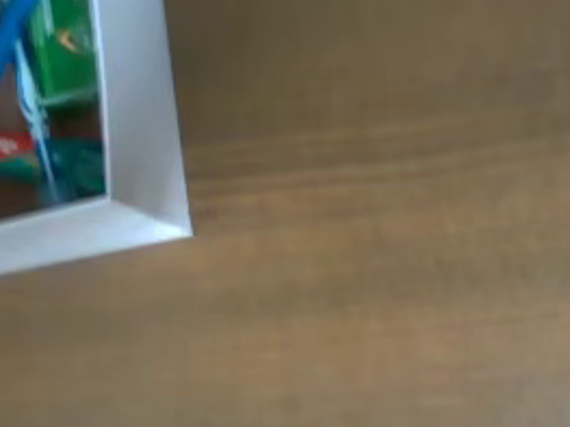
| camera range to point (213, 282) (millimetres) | 349 |
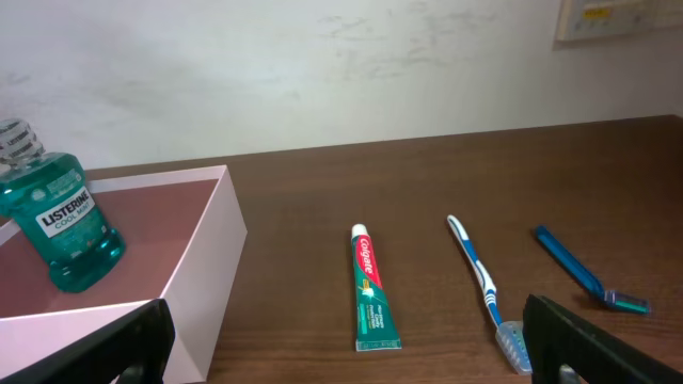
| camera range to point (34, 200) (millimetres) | 313 |
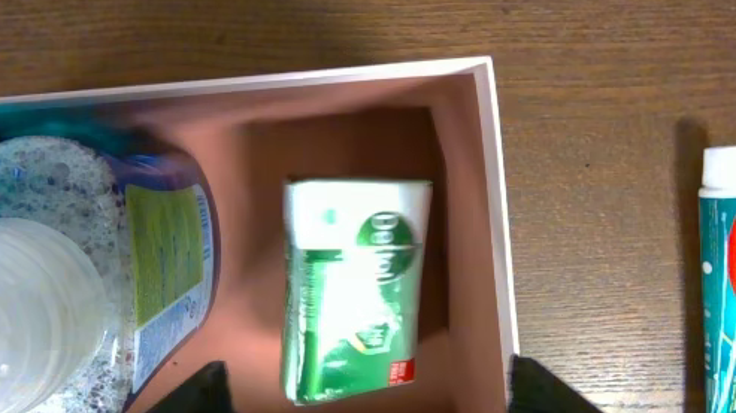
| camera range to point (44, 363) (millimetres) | 99 |
